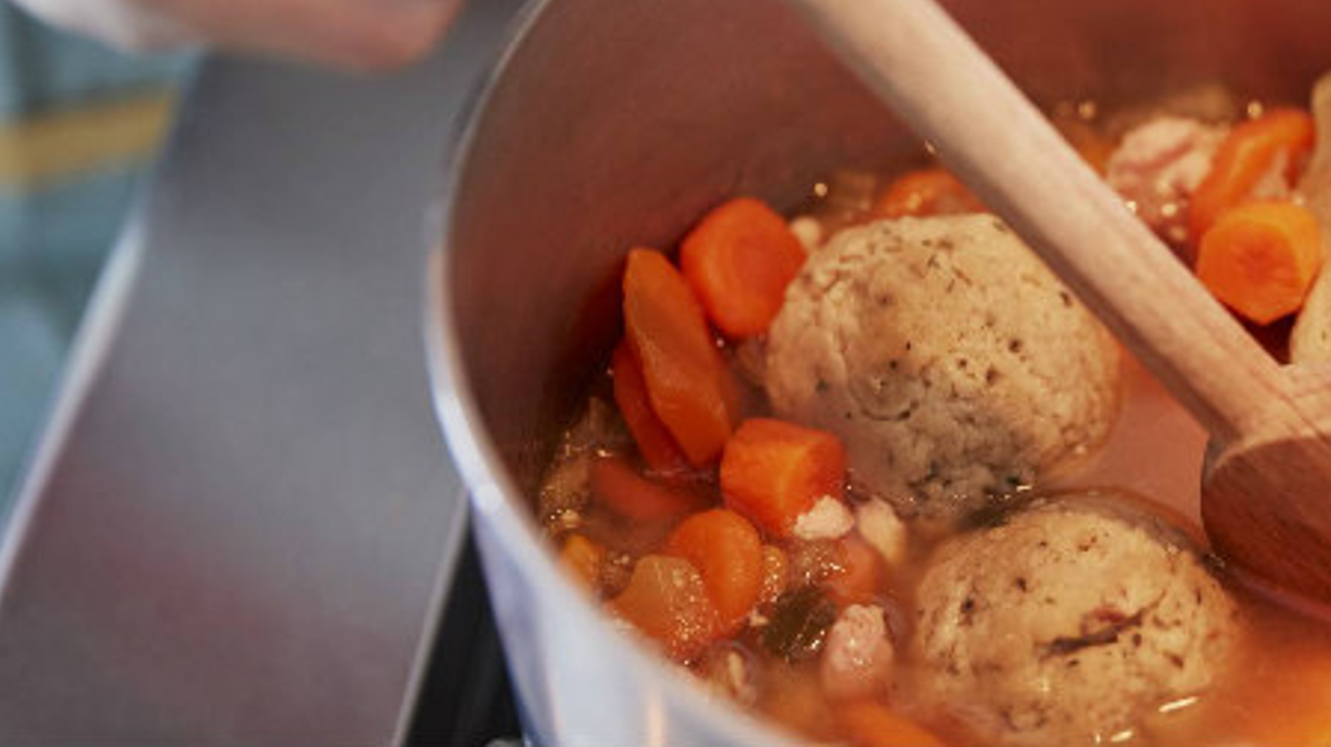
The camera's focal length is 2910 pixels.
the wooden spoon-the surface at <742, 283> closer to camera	the wooden spoon
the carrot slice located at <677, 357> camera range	48cm
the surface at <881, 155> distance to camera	54cm
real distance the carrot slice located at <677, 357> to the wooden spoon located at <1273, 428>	11cm
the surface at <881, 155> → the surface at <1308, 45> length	8cm
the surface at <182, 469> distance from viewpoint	47cm
